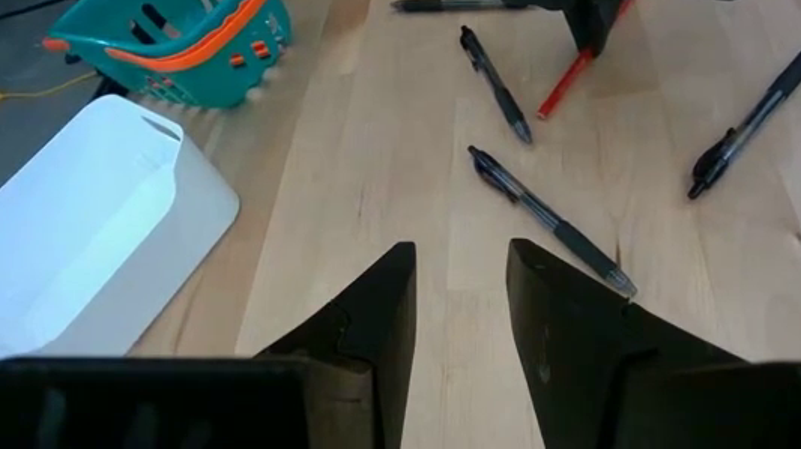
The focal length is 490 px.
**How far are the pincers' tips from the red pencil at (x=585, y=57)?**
29.7 cm away.

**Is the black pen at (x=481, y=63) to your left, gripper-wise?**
no

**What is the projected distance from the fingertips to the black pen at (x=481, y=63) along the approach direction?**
The black pen at (x=481, y=63) is 29.7 cm ahead.

